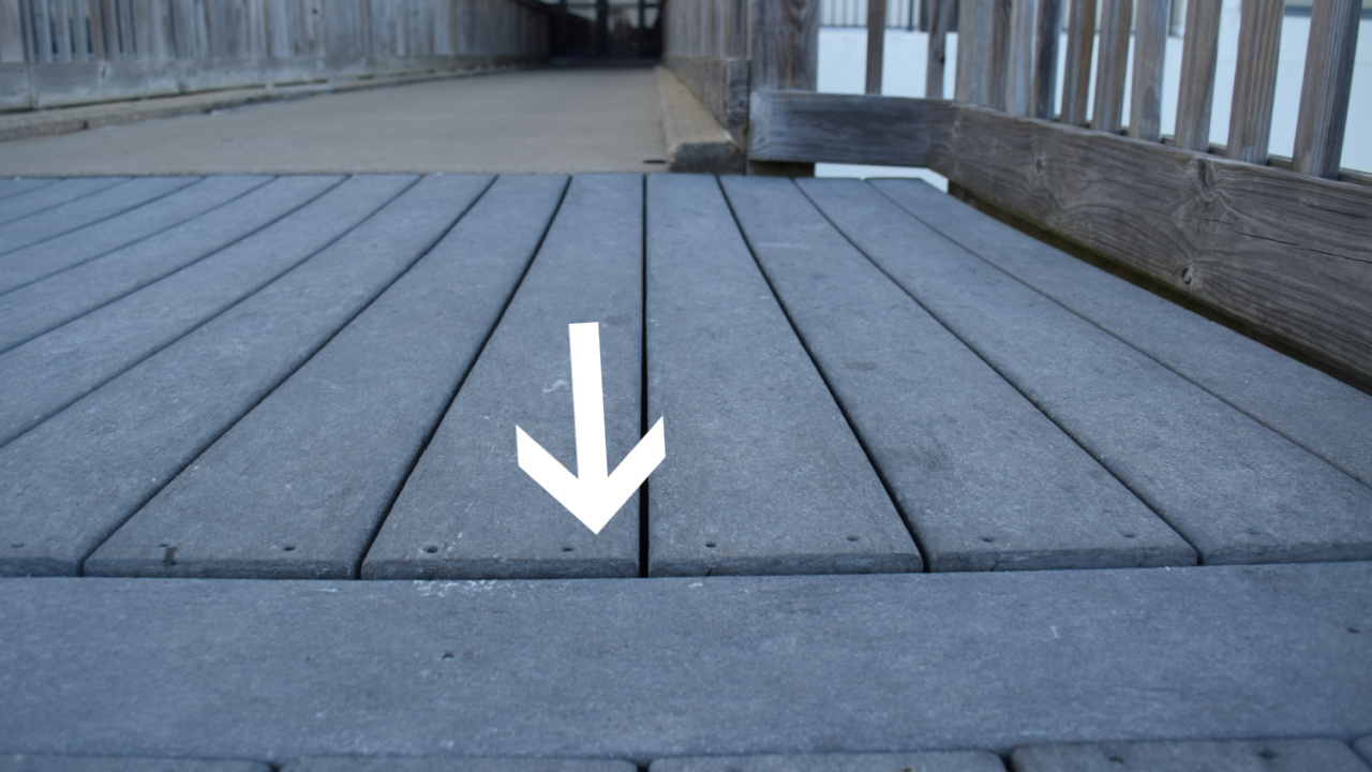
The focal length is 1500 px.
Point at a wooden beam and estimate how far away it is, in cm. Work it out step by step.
Location: (841, 128)
Edge pixels: (748, 127), (934, 130)
Apparent size = √((934 − 748)² + (130 − 127)²) = 186 px
Physical size ≈ 36.0 cm
Distance from the camera = focal length × physical size ÷ apparent size = 1500 × 36.0 ÷ 186 = 290.3 cm
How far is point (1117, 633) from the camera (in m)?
1.078
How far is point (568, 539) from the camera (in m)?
1.189
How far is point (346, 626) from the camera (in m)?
1.087
